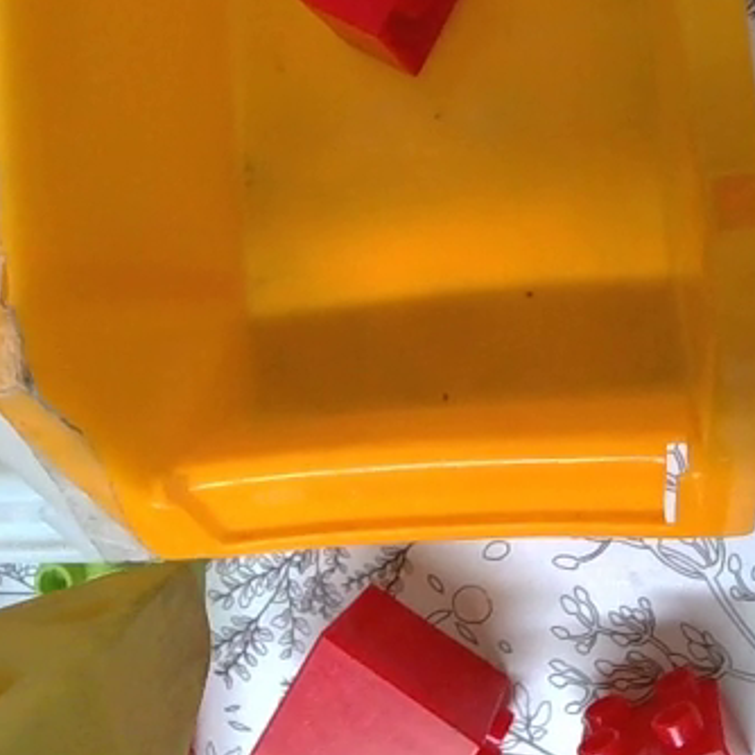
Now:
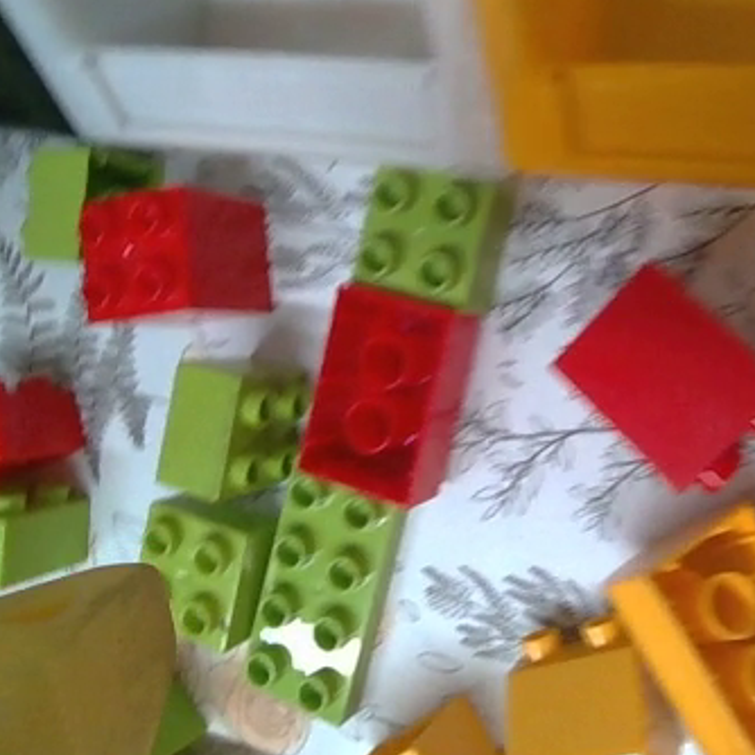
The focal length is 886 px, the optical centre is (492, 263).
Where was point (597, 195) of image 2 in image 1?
hidden
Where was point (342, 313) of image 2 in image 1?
hidden
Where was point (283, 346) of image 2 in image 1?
out of view
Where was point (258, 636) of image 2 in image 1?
out of view
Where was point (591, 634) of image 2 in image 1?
out of view
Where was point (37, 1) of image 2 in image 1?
out of view
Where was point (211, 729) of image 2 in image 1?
out of view
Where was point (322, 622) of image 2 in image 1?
out of view
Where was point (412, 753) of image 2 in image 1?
out of view
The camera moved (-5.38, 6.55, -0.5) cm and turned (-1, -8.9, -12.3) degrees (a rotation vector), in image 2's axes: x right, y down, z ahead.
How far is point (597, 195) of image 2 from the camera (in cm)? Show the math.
Same point in image 1: hidden, so can't triangulate
Depth by eye ≈ 22.2 cm
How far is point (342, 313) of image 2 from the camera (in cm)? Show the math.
Same point in image 1: hidden, so can't triangulate
Depth by eye ≈ 21.8 cm
